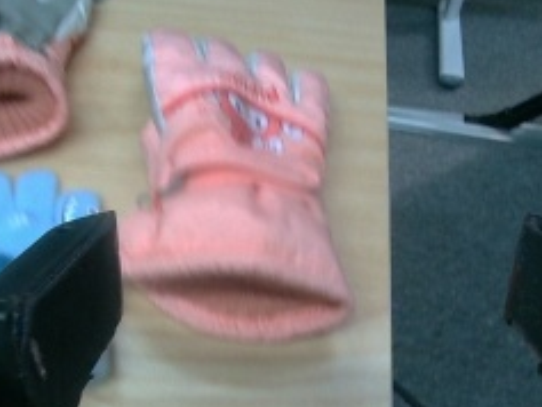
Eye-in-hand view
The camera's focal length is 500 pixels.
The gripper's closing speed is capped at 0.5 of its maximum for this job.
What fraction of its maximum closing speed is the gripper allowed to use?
The gripper may close at up to 0.5 of its maximum speed.
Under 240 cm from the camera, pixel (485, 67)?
Yes
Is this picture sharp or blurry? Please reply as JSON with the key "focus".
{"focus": "blurry"}
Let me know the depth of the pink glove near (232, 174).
20.1 cm, roughly.
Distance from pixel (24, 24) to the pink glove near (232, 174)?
approx 19.5 cm
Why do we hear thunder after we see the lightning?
Light travels much faster than sound, so the flash reaches us first.
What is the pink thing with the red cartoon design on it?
A padded glove
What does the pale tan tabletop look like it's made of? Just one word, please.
Wood
